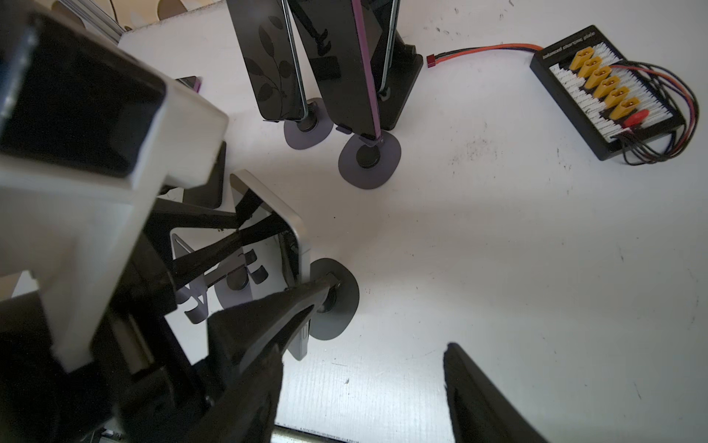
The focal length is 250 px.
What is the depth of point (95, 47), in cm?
6.5
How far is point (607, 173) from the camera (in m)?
0.250
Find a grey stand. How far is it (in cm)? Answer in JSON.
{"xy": [367, 163], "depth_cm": 32.8}
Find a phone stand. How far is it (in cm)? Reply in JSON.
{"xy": [306, 133], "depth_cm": 37.9}
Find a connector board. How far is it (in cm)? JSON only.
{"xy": [606, 97], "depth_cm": 25.6}
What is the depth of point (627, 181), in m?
0.244
